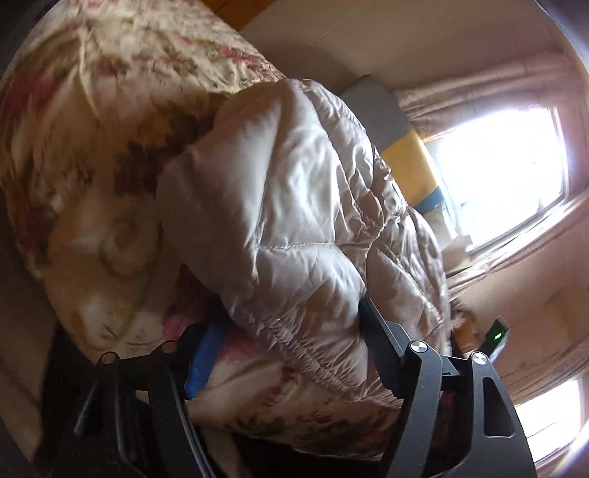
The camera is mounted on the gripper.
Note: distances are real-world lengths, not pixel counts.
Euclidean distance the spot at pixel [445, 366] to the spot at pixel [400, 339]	25 millimetres
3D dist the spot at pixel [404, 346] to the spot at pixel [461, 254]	2161 millimetres
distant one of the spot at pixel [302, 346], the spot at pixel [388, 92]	the spot at pixel [388, 92]
